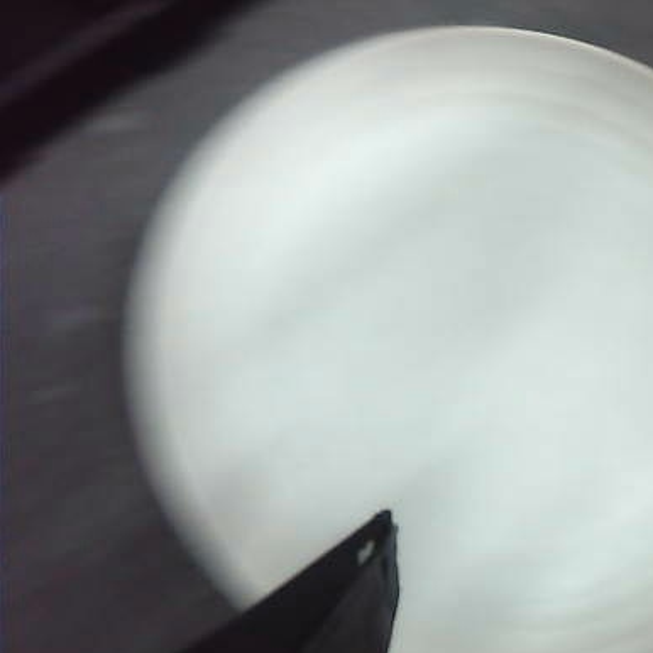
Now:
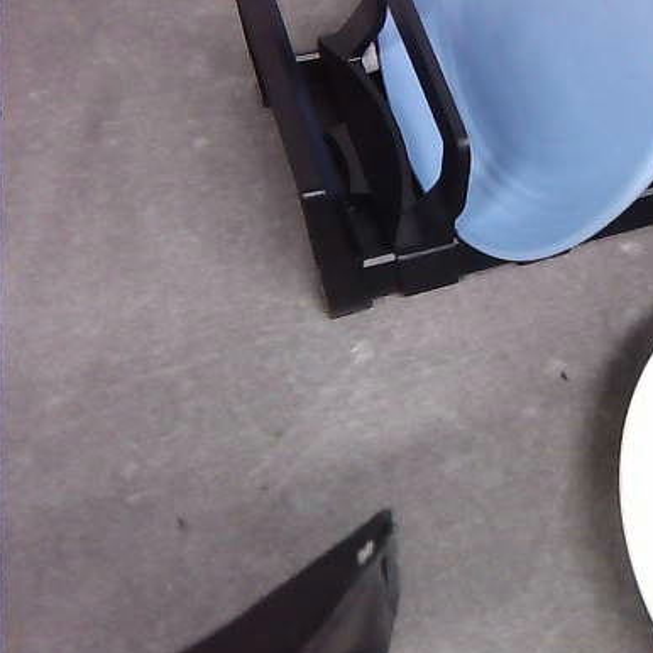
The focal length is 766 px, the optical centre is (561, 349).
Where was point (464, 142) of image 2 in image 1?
out of view
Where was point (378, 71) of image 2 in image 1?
out of view
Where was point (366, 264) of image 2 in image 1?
out of view
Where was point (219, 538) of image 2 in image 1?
out of view
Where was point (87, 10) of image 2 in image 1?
out of view
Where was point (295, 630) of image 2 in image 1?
on the gripper
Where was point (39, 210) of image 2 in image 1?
out of view
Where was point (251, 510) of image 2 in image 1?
out of view
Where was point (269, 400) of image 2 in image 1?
out of view
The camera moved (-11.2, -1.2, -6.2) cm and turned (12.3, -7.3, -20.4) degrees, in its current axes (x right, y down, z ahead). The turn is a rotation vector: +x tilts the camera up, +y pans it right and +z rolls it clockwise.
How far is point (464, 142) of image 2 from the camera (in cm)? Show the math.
In image 1: out of view, so can't triangulate
Estimated depth ≈ 25.9 cm
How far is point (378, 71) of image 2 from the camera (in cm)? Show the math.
In image 1: out of view, so can't triangulate
Estimated depth ≈ 33.1 cm
